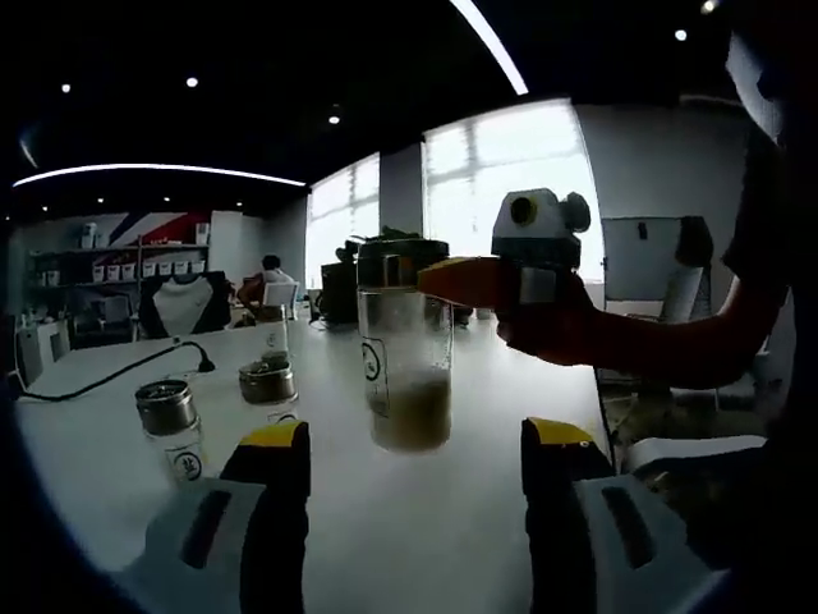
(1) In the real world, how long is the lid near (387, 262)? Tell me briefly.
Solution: That's around 39 millimeters.
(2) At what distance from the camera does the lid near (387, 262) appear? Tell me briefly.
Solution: It's about 126 millimeters away.
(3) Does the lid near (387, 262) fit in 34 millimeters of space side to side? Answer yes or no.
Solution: yes
